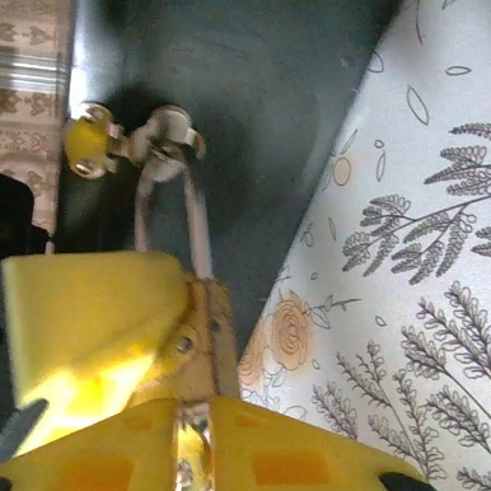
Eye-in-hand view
Q: how much do i slide the jaws over and up or down so they're lined up on the small metal clasp at <171, 132>
A: left 0.5 cm, down 3.9 cm
B: left 0.5 cm, up 3.9 cm
A: B
Q: Give me the depth of the small metal clasp at <171, 132>.
A: 27.0 cm
B: 13.4 cm
C: 54.4 cm
A: B
